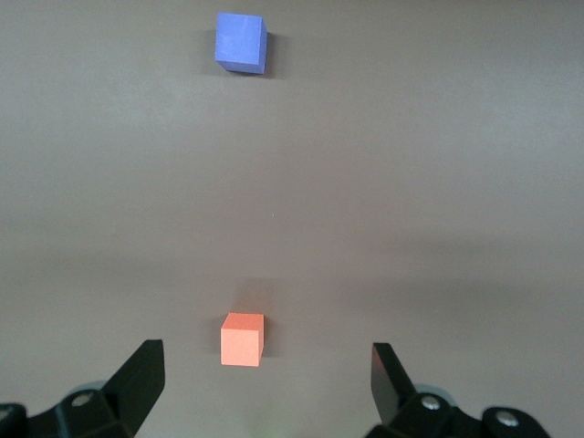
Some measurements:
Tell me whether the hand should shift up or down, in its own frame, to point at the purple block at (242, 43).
Up.

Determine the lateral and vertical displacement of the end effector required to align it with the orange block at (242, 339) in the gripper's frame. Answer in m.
Left by 0.067 m, down by 0.171 m.

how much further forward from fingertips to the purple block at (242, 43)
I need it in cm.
33.3 cm.

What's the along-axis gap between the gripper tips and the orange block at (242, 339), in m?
0.371 m.

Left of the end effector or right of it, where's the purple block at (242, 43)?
Left.

